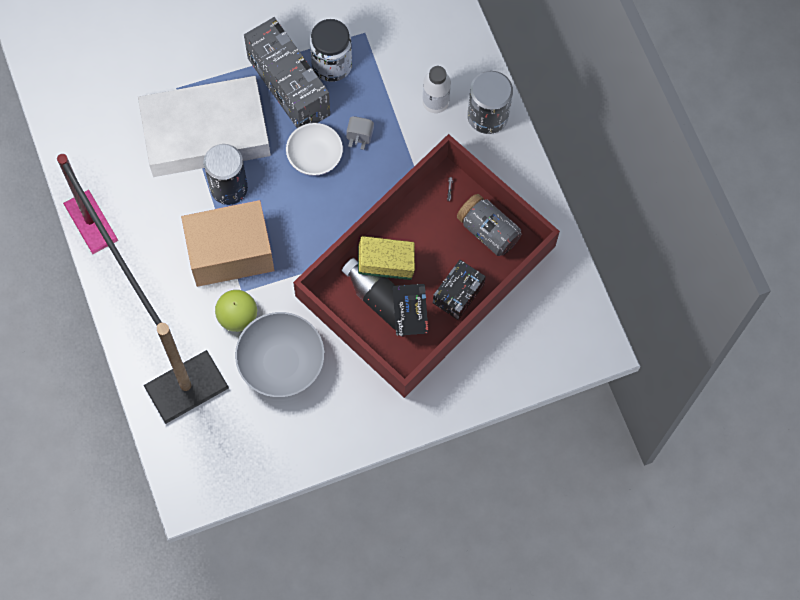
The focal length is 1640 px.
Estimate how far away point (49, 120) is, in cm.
292.5
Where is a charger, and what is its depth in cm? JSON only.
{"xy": [359, 131], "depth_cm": 287.9}
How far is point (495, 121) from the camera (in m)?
2.876
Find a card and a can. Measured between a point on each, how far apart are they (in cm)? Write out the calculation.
Card: pixel (410, 309), depth ≈ 274.3 cm
Can: pixel (489, 102), depth ≈ 282.6 cm
Difference in the image plane ≈ 38.1 cm
Depth difference = 282.6 - 274.3 = 8.3 cm
Total distance = √(difference in the image plane² + depth difference²) = √(38.1² + 8.3²) = 39.0 cm
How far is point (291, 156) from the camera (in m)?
2.891
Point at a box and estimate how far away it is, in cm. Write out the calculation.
Position in the image: (202, 124)
Edge pixels: (145, 136), (262, 115)
Span in the image = √((262 - 145)² + (136 - 115)²) = 119 px
Actual span ≈ 20.7 cm
Depth = focal length · actual span / span in the image = 1640 · 20.7 / 119 = 285.3 cm
